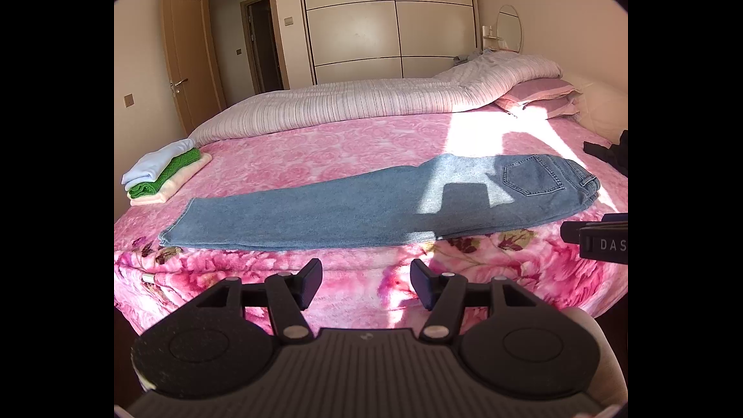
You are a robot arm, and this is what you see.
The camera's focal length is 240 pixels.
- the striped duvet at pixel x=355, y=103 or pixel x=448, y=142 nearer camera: pixel x=448, y=142
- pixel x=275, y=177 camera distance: 576 mm
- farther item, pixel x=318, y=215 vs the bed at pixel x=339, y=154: the bed at pixel x=339, y=154
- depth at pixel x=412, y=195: 417 mm
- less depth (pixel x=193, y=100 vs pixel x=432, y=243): pixel x=432, y=243
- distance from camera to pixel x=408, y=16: 1708 mm
